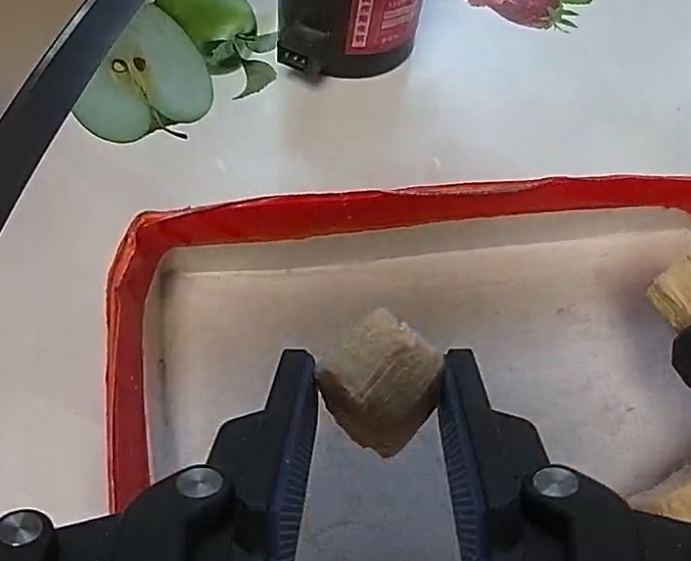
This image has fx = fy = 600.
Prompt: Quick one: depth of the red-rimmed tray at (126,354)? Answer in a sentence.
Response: The red-rimmed tray at (126,354) is at a depth of 14.2 centimeters.

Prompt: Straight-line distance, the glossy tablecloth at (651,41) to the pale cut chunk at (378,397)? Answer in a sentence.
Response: The straight-line distance between the glossy tablecloth at (651,41) and the pale cut chunk at (378,397) is 24.9 centimeters.

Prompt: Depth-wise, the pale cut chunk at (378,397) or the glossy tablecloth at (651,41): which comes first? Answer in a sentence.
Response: The nearer to the camera, of the pale cut chunk at (378,397) and the glossy tablecloth at (651,41), is the pale cut chunk.

